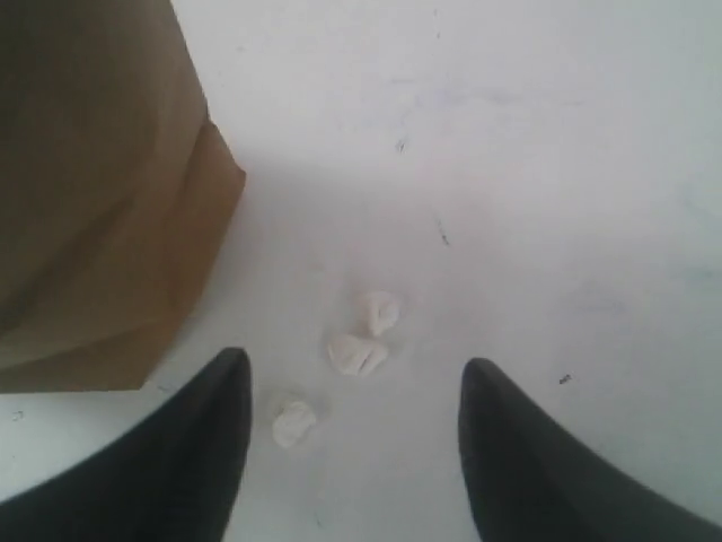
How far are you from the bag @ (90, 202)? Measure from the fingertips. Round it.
Roughly 0.13 m.

